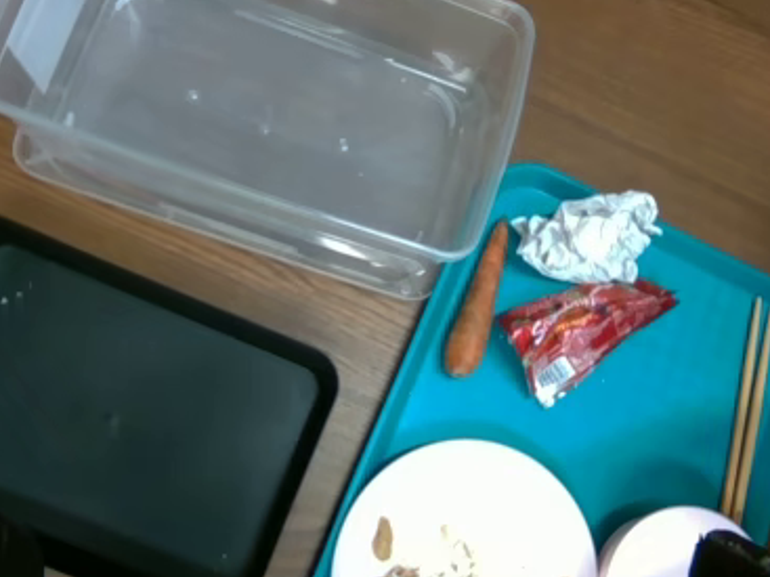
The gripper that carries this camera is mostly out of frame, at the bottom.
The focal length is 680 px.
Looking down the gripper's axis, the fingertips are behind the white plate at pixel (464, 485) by 12 inches.
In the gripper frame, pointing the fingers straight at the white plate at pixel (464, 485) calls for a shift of 3 inches right and 10 inches down.
